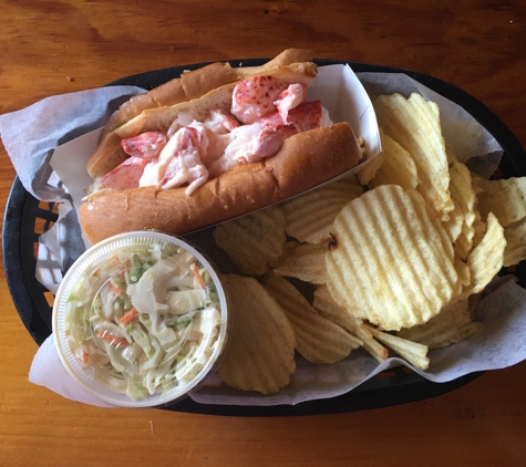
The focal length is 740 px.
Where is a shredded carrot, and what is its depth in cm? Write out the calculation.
Position in the image: (113, 339)
Edges: (99, 333), (129, 344)
Span in the image = sqrt((129 - 99)**2 + (344 - 333)**2) = 32 px
True span ~ 1.5 cm
Depth = focal length * true span / span in the image = 740 * 1.5 / 32 = 34.7 cm
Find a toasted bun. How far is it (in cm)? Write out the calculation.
Position in the image: (226, 189)
Edges: (84, 231), (359, 147)
Span in the image = sqrt((359 - 84)**2 + (231 - 147)**2) = 288 px
True span ~ 14.6 cm
Depth = focal length * true span / span in the image = 740 * 14.6 / 288 = 37.5 cm
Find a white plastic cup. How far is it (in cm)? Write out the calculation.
Position in the image: (107, 375)
Edges: (83, 253), (192, 391)
Span in the image = sqrt((192 - 83)**2 + (391 - 253)**2) = 176 px
True span ~ 8.5 cm
Depth = focal length * true span / span in the image = 740 * 8.5 / 176 = 35.7 cm
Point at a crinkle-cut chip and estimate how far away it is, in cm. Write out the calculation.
Position in the image: (390, 259)
Edges: (362, 195), (419, 323)
Span in the image = sqrt((419 - 362)**2 + (323 - 195)**2) = 140 px
True span ~ 7.4 cm
Depth = focal length * true span / span in the image = 740 * 7.4 / 140 = 39.1 cm
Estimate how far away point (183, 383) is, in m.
0.36
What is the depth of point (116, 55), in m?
0.44
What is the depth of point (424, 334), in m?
0.41
